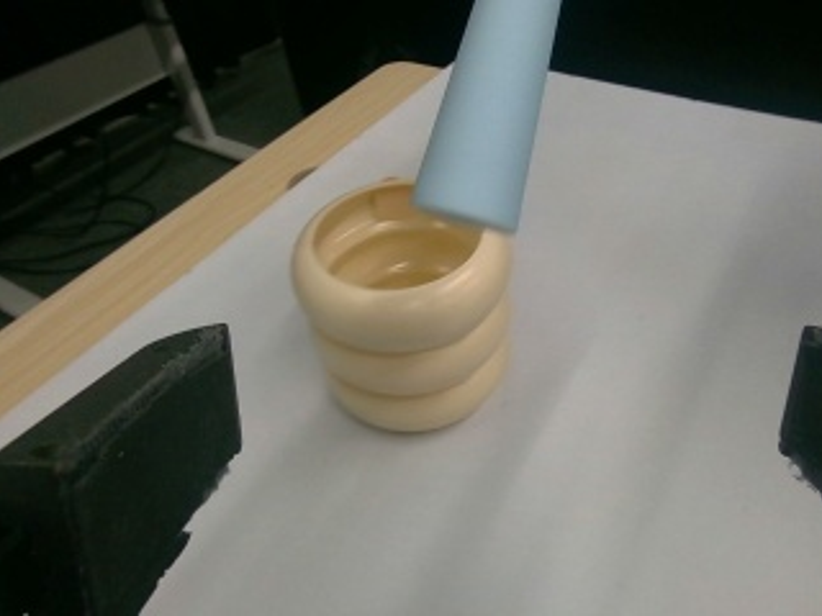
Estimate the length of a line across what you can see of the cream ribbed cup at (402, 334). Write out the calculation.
Physical size ≈ 12.7 cm
Edges: (402, 183), (402, 429)
Size in pixels = 429 − 183 = 246 px
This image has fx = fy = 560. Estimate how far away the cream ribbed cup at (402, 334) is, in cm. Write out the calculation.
Distance from the camera = focal length × physical size ÷ size in pixels = 560 × 12.7 ÷ 246 = 28.9 cm
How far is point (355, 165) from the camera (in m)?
0.477
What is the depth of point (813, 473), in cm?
8.3
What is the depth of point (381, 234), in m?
0.302
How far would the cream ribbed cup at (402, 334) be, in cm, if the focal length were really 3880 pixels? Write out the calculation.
Distance from the camera = focal length × physical size ÷ size in pixels = 3880 × 12.7 ÷ 246 = 200.3 cm
